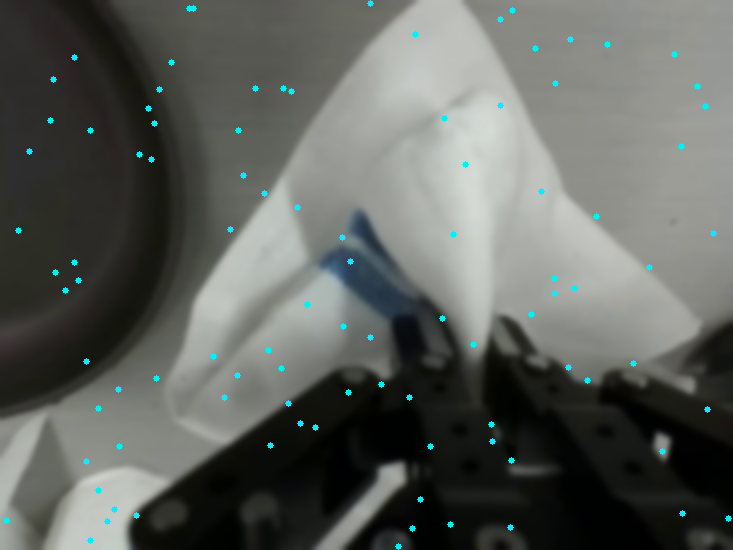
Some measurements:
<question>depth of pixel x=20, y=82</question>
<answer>Looks like 31.2 cm.</answer>
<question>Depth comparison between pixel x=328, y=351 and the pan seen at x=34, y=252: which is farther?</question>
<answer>The pan seen at x=34, y=252 is farther.</answer>
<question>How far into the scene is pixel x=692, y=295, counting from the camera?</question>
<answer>46.4 cm, roughly.</answer>
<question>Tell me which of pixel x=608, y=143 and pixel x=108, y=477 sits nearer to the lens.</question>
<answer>Pixel x=608, y=143, by the look of it.</answer>
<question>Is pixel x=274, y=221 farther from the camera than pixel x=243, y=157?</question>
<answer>no</answer>
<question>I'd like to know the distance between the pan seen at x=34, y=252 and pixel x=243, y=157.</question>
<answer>Around 15.3 cm, point to point.</answer>
